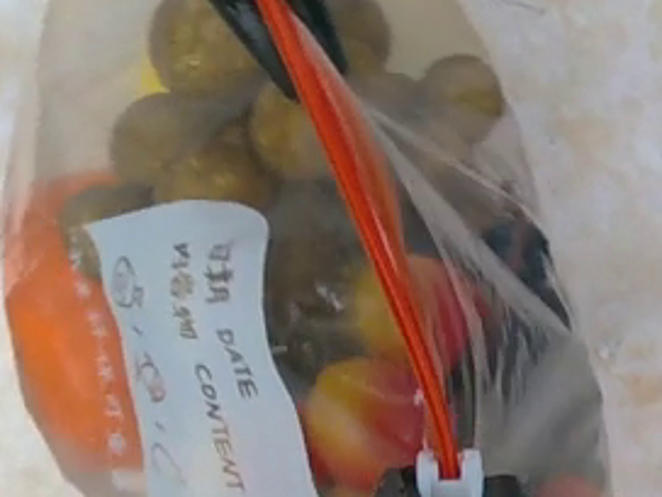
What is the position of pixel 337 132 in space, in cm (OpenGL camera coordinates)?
(0.1, 1.7, -14.8)

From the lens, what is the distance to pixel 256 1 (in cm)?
15.4

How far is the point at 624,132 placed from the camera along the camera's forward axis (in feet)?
1.291

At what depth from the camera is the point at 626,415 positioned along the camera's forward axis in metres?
0.385

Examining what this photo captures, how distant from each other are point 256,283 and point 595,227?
0.252 m

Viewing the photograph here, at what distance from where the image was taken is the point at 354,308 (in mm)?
168

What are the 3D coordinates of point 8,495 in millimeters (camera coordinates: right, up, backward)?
(-120, -94, -376)

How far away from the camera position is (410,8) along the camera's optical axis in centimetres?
37.9

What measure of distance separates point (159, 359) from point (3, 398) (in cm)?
21.8

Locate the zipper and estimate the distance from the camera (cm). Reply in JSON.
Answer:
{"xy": [351, 166], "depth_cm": 14.6}

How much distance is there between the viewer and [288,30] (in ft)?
0.506

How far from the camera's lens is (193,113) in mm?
188

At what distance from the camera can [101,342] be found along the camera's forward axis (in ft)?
0.647
